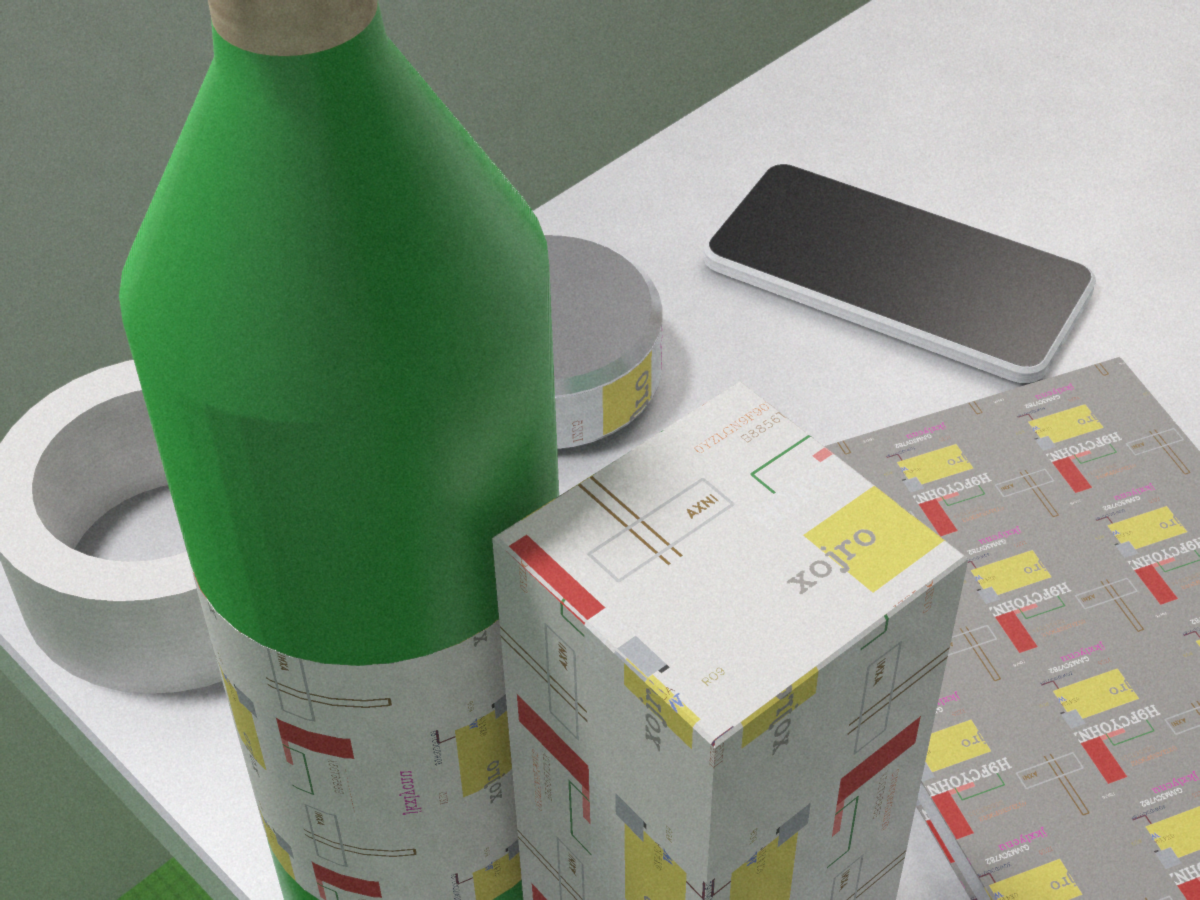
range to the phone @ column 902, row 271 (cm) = 70.9
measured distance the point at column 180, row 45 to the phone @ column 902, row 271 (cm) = 48.4
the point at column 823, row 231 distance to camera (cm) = 72.6
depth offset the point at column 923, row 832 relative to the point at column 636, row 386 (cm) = -10.2
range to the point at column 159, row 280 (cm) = 35.2
